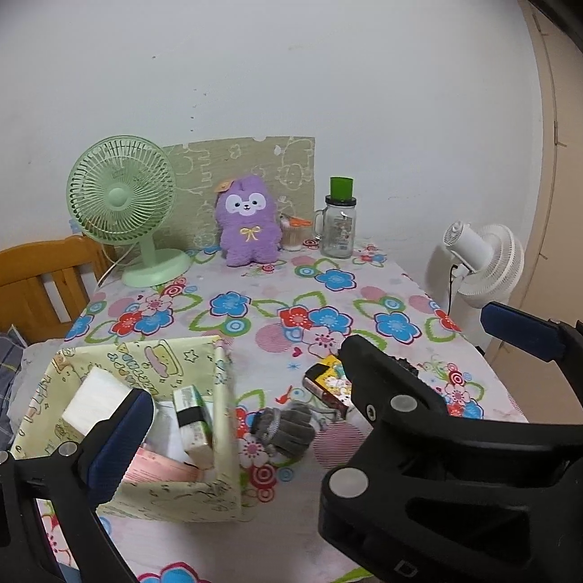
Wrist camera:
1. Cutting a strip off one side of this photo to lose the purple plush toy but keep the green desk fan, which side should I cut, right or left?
Right.
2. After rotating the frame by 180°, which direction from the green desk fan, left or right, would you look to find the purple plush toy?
Left.
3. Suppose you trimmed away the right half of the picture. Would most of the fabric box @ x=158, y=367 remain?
Yes.
